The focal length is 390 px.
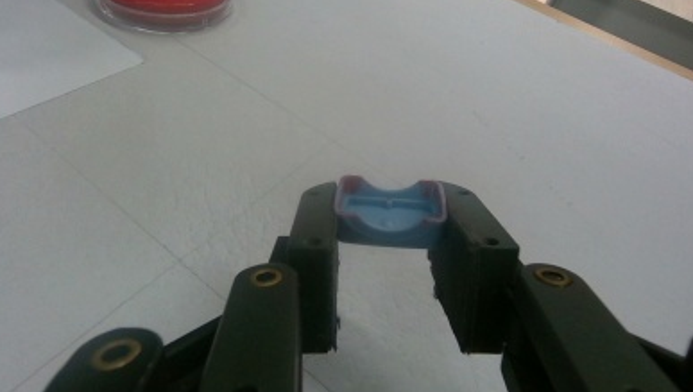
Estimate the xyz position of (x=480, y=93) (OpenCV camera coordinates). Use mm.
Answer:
(87, -66, 251)

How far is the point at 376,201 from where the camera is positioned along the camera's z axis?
0.082 metres

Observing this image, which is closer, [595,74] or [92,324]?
[92,324]

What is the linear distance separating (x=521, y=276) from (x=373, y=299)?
8.6 cm

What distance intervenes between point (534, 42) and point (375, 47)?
150 millimetres

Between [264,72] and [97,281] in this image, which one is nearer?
[97,281]

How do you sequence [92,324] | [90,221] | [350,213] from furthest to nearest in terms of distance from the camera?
[90,221] > [92,324] > [350,213]

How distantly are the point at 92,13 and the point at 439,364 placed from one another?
0.257 metres

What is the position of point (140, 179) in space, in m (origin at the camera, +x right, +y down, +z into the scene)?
(-0.083, -0.007, 0.158)

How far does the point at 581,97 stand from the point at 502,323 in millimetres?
267

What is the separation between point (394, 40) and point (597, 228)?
17.6 centimetres

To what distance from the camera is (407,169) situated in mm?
193

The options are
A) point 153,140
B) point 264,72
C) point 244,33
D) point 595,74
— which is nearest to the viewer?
point 153,140

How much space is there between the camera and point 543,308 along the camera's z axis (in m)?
0.056

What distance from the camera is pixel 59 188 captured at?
148 millimetres

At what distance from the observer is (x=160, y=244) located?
142 millimetres

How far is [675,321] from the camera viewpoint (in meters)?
0.166

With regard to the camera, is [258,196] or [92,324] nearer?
[92,324]

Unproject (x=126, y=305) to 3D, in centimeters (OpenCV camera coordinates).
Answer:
(-7.1, 3.5, 12.6)

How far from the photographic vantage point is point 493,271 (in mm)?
67

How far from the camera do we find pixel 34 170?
151 millimetres

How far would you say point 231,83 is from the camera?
8.18 inches

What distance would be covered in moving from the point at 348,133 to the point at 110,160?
10.8cm
